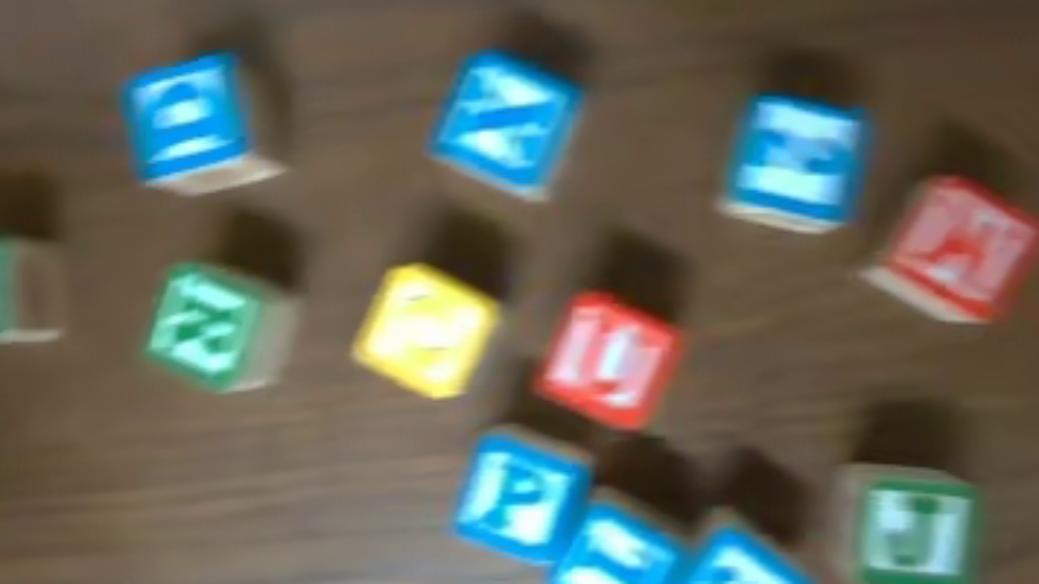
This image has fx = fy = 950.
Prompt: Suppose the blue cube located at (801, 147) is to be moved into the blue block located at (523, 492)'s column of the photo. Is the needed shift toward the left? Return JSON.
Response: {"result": "yes"}

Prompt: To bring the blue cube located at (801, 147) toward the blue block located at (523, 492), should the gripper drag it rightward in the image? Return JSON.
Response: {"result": "no"}

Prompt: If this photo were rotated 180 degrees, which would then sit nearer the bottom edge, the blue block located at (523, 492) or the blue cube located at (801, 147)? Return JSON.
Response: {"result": "the blue cube"}

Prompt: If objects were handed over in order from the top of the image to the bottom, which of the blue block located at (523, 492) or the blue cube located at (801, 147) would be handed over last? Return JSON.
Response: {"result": "the blue block"}

